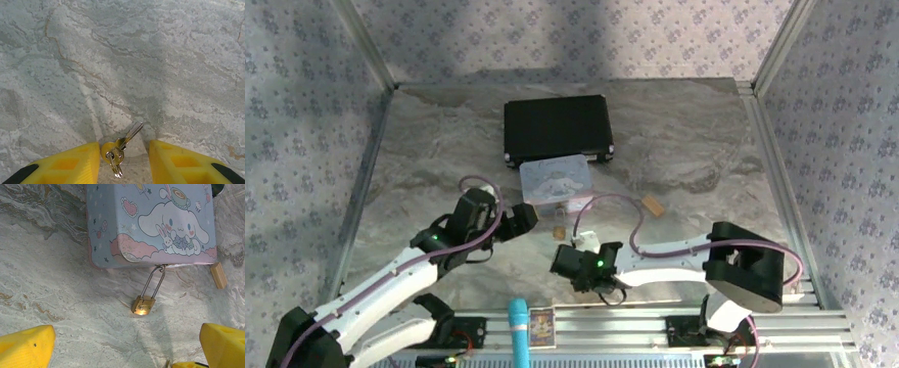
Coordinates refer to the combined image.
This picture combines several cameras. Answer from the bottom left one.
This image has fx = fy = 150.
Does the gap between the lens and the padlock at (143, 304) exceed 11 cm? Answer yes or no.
yes
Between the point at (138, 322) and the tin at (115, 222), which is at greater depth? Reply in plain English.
As for the point at (138, 322) and the tin at (115, 222), the farther away is the point at (138, 322).
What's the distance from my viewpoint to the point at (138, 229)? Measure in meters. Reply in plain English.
Along the camera's viewing axis, the point at (138, 229) is 0.139 m out.
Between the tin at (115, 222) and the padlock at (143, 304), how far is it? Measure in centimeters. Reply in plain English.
From the padlock at (143, 304) to the tin at (115, 222) it is 12.3 cm.
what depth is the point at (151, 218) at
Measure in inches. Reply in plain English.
The estimated depth of the point at (151, 218) from the camera is 5.9 in.
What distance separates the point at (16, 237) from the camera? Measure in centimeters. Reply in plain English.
The point at (16, 237) has a depth from the camera of 14.7 cm.
